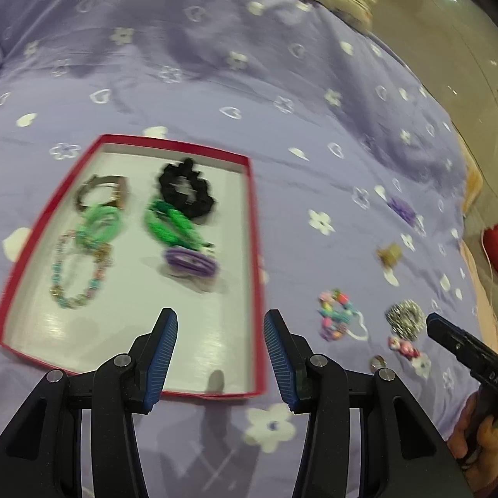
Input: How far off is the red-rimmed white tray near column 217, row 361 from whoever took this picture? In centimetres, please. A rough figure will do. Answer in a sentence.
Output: The range from the camera to the red-rimmed white tray near column 217, row 361 is 18 centimetres.
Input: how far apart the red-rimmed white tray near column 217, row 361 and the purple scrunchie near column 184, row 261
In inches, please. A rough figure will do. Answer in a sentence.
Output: The straight-line distance between the red-rimmed white tray near column 217, row 361 and the purple scrunchie near column 184, row 261 is 3 inches.
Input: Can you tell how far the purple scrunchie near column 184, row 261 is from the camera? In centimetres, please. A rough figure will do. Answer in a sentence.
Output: The purple scrunchie near column 184, row 261 appears at a camera distance of 20 centimetres.
